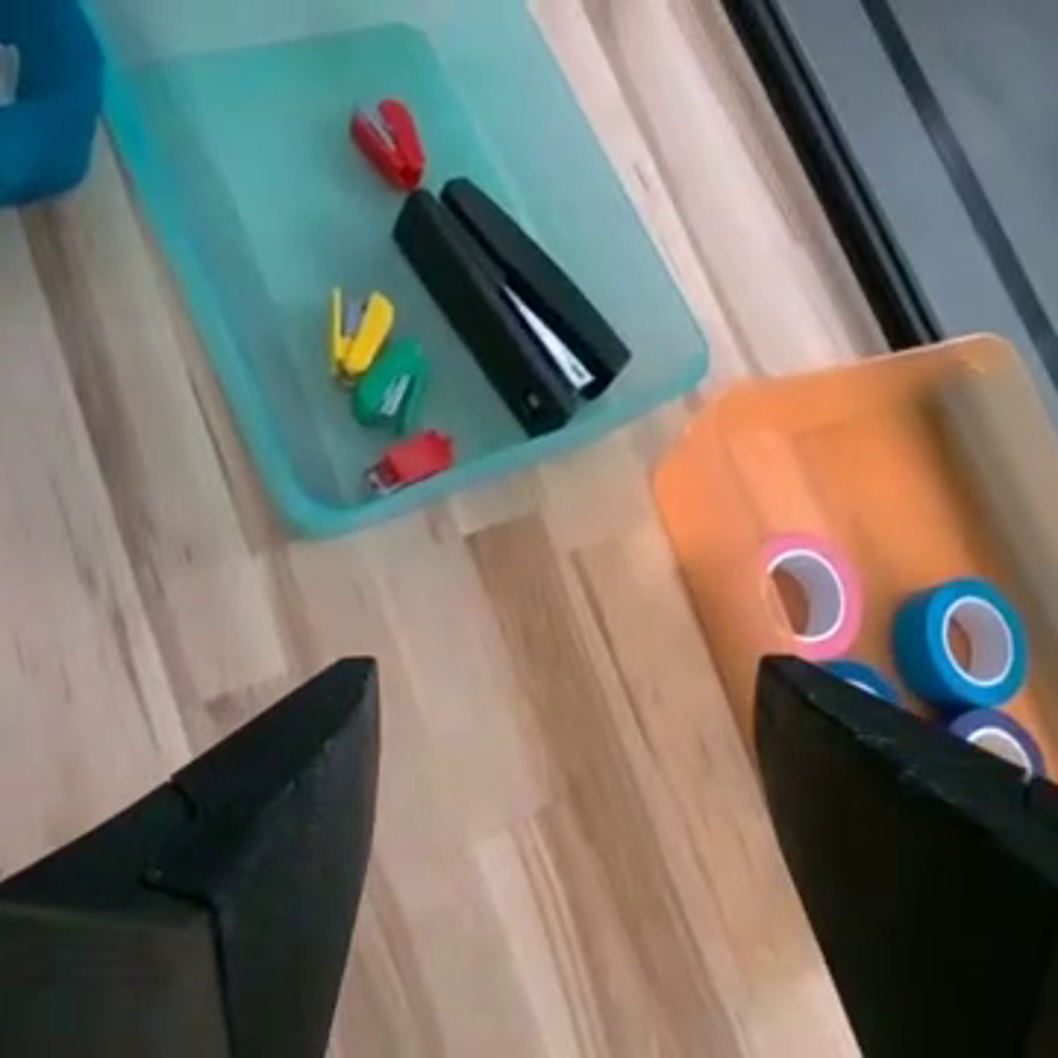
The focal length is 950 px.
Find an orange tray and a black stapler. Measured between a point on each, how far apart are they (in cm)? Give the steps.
Orange tray: pixel (894, 454), depth ≈ 50.0 cm
Black stapler: pixel (542, 339), depth ≈ 42.6 cm
Offset in the image plane ≈ 19.6 cm
Depth offset = 50.0 − 42.6 = 7.4 cm
Distance = √(offset in the image plane² + depth offset²) = √(19.6² + 7.4²) = 21.0 cm
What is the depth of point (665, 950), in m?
0.394
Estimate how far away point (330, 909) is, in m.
0.084
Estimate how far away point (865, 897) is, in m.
0.082
